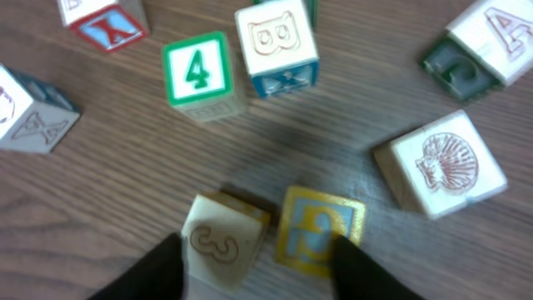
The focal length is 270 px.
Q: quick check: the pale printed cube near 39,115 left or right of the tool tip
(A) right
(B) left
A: (B) left
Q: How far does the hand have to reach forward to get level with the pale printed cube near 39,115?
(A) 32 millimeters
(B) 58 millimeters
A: (B) 58 millimeters
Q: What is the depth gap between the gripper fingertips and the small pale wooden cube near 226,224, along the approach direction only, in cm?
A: 1.2 centimeters
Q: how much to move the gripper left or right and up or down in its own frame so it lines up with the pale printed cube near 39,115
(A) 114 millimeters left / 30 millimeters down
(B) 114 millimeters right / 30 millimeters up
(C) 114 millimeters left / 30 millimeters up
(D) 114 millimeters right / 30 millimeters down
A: (C) 114 millimeters left / 30 millimeters up
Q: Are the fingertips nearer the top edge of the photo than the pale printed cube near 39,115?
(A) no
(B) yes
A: (A) no
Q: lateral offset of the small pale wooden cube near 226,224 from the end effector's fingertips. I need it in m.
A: 0.014 meters left
